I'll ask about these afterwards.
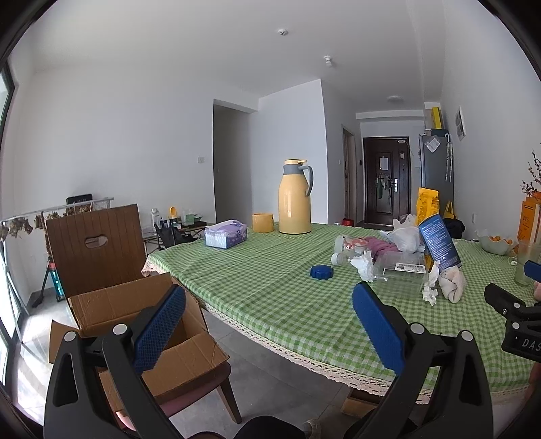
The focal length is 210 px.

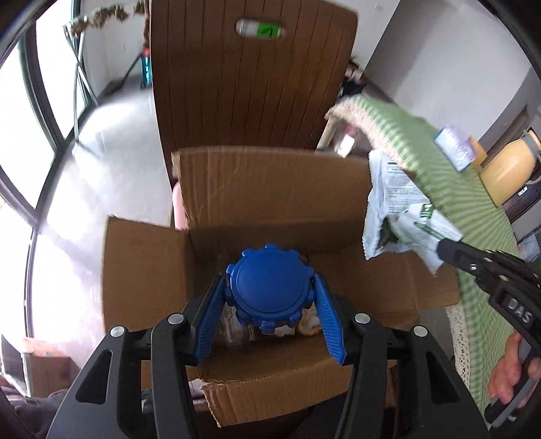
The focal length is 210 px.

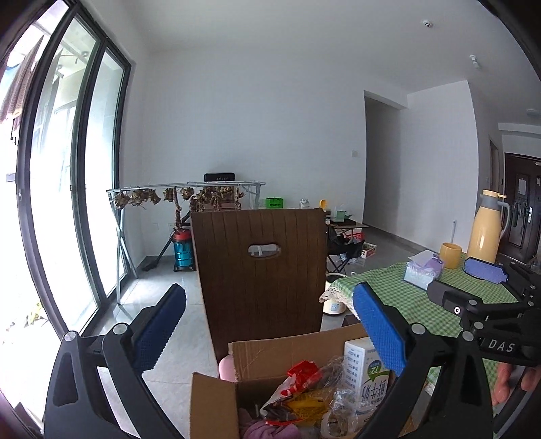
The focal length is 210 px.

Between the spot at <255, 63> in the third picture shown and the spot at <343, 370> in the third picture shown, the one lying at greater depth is the spot at <255, 63> in the third picture shown.
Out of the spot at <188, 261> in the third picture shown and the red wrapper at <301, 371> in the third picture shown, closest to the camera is the red wrapper at <301, 371> in the third picture shown.
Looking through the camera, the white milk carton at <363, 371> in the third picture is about 0.27 m away.
